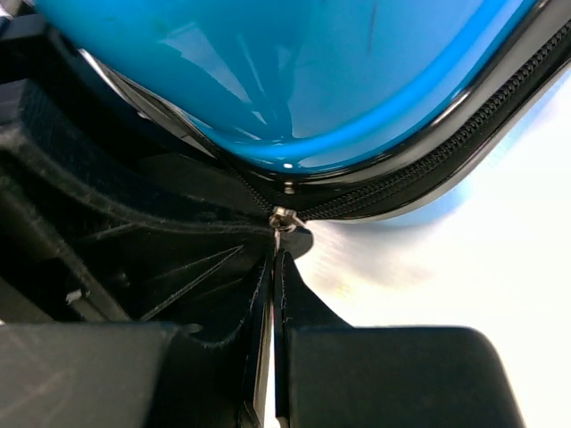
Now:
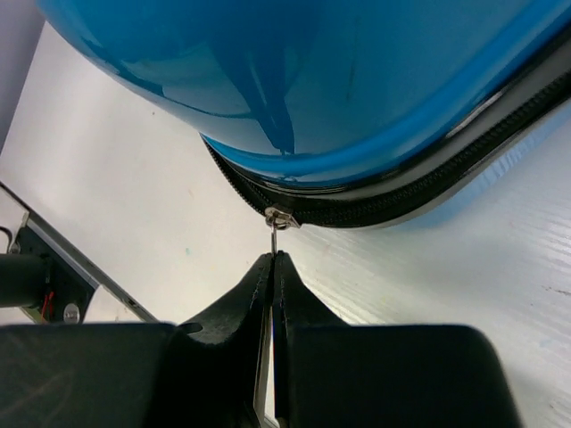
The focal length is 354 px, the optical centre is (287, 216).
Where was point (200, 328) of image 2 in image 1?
on the gripper
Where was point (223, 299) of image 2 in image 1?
on the gripper
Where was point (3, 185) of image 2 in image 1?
out of view
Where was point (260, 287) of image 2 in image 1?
on the gripper
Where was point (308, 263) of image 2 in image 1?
hidden
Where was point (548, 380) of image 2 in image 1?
hidden
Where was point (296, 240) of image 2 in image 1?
hidden
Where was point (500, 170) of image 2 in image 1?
hidden
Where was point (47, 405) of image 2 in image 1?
on the gripper
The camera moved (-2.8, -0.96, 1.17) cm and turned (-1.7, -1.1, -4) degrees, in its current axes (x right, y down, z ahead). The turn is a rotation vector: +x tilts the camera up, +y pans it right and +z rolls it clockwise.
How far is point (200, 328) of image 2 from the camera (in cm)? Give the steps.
Same point in image 1: it moves with the camera, so can't triangulate
Depth by eye ≈ 7.4 cm
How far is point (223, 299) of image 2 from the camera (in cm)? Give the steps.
Same point in image 1: it moves with the camera, so can't triangulate
Depth by eye ≈ 9.7 cm
